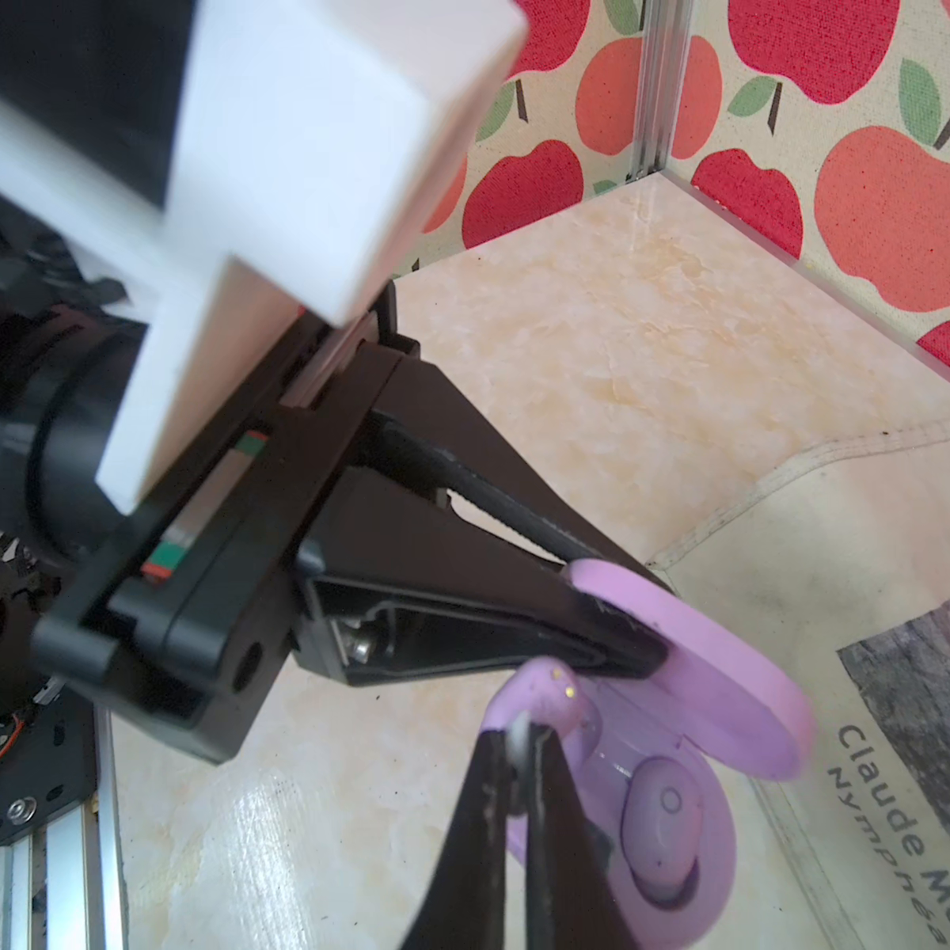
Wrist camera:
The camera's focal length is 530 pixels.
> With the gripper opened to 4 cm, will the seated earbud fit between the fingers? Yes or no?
yes
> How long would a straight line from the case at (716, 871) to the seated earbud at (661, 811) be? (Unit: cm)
around 1.5 cm
